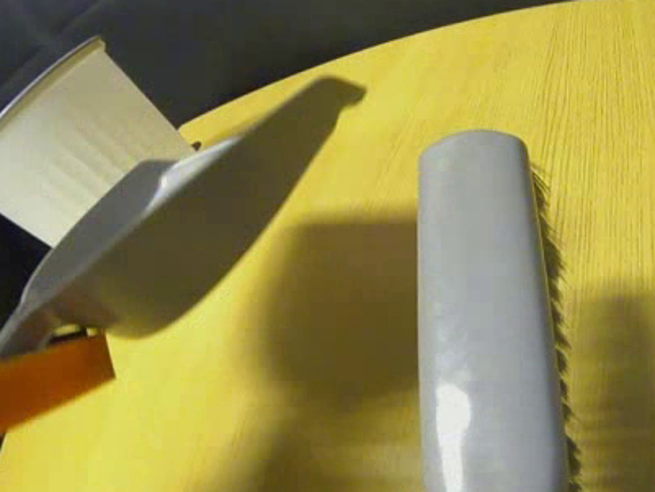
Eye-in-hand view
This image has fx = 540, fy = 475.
Q1. What distance separates the spot at pixel 353,177 from the camera?
A1. about 14.1 in

Q2. Estimate the extra distance from the camera to the spot at pixel 291,211 compared with the spot at pixel 597,363.
A2. about 7.6 in

Q3. Figure out the depth difference between the spot at pixel 592,278 and the closer spot at pixel 649,438
A3. about 2.3 in

Q4. From where this photo was taken, how far away is the spot at pixel 603,438?
A4. about 6.1 in

Q5. What is the true 3D distance from the spot at pixel 649,438 to the spot at pixel 592,278?
A5. about 3.4 in

Q6. How far from the camera would you say the spot at pixel 366,120 is?
A6. about 16.2 in

